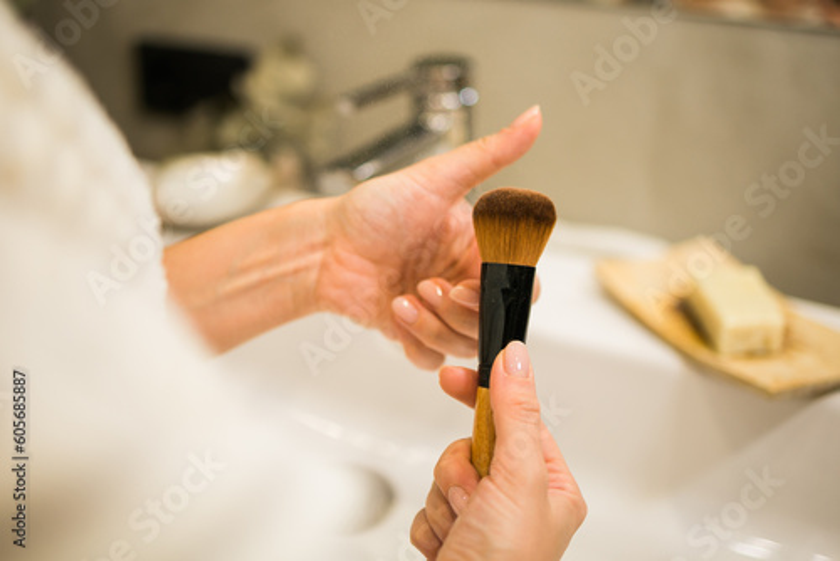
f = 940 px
### In this picture, how far from the camera is the makeup brush seen at [503, 289]?
A. 14.6 cm B. 45.7 cm C. 25.9 cm D. 8.3 cm
B

### how far is it the makeup brush seen at [503, 289] to the chrome faucet seen at [414, 136]
A. 14.4 cm B. 21.5 cm C. 9.6 cm
B

### At what distance from the camera does the chrome faucet seen at [414, 136] appear?
A. 36.8 cm B. 111.7 cm C. 64.1 cm D. 21.2 cm
C

### If you stretched a string from the spot at pixel [111, 257] straight to the spot at pixel [829, 136], how long would it be?
A. 48.2 cm B. 67.4 cm
A

### Which is closer to the camera if you compare the spot at pixel [111, 257] and the spot at pixel [570, 247]?
A. the spot at pixel [570, 247] B. the spot at pixel [111, 257]
B

### Estimate the distance from the camera to the spot at pixel [829, 136].
A. 119.4 cm B. 65.6 cm C. 36.0 cm D. 19.8 cm
B

### Distance between the spot at pixel [760, 71] and the spot at pixel [570, 247] please
A. 19.0 cm B. 27.9 cm
A

### I want to know how far the spot at pixel [760, 71] is from the camera.
A. 65.7 cm B. 100.8 cm
A

